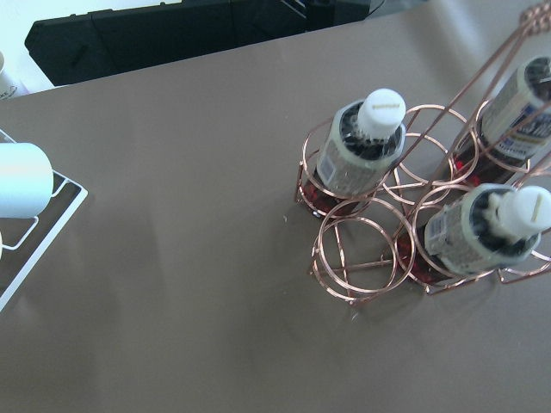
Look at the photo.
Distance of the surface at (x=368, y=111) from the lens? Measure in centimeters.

28.3

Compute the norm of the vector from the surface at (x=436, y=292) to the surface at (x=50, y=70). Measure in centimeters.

60.3

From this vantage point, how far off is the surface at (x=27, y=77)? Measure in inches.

25.4

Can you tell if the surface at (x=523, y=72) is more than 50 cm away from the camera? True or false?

False.

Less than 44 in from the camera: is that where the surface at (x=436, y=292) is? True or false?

True.

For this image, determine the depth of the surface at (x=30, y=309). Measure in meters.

0.443

